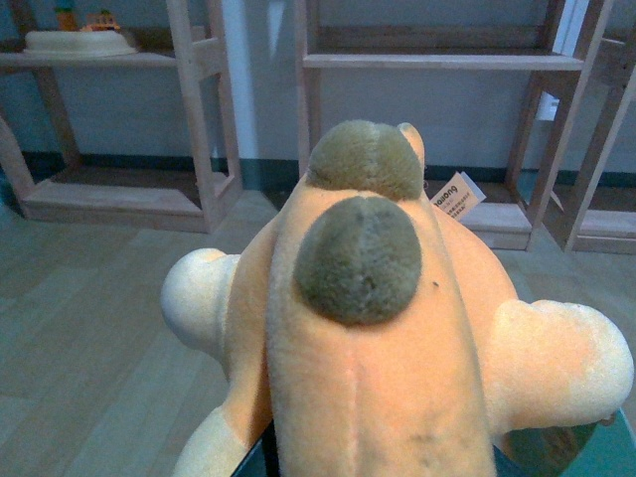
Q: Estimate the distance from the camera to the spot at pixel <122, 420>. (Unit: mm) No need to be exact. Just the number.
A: 667
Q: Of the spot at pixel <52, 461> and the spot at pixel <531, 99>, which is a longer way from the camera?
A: spot at pixel <531, 99>
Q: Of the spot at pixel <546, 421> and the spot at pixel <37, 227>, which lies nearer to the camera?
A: spot at pixel <546, 421>
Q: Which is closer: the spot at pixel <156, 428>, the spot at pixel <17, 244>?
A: spot at pixel <156, 428>
